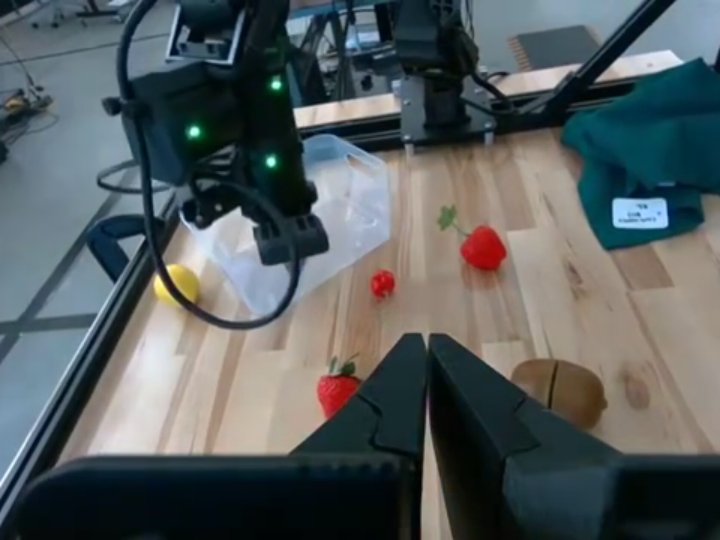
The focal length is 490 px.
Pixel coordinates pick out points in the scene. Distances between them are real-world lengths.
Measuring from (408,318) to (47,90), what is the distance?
15.701 ft

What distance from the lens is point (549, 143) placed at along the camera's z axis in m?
0.619

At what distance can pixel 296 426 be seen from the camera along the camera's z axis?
1.304 ft

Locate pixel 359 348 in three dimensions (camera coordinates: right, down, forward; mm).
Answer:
(0, 72, 444)

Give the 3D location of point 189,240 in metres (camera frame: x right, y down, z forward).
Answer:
(-0.214, -0.037, 0.628)

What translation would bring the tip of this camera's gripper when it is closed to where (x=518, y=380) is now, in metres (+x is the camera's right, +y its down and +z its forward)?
(0.099, 0.060, 0.238)

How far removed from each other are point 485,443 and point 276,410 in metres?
0.373

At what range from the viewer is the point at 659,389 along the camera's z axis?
351mm

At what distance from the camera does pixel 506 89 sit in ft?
2.342

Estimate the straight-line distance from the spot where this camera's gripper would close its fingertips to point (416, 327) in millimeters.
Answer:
343

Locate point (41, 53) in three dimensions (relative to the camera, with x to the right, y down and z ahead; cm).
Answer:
(-288.2, -196.4, 456.3)

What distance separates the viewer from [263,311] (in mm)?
503

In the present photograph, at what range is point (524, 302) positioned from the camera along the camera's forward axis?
1.449 ft

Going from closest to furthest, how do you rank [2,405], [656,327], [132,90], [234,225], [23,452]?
[132,90] < [656,327] < [23,452] < [234,225] < [2,405]

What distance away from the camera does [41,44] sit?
15.535 feet

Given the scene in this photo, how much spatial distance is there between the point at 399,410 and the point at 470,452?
0.044 ft

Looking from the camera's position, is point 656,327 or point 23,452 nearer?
point 656,327

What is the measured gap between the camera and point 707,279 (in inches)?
16.31

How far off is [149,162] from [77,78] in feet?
15.666

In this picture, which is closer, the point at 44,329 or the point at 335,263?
the point at 335,263

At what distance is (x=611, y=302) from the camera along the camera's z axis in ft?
1.378

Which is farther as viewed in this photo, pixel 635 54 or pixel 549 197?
pixel 635 54

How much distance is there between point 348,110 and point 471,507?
77.0 cm

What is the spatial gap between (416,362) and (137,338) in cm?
49.4

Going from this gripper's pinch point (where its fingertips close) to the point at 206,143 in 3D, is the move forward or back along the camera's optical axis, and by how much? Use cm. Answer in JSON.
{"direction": "forward", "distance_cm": 22.4}

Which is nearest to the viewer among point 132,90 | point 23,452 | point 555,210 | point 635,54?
point 132,90

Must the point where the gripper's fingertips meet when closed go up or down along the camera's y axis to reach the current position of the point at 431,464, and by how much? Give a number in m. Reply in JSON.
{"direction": "down", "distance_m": 0.119}
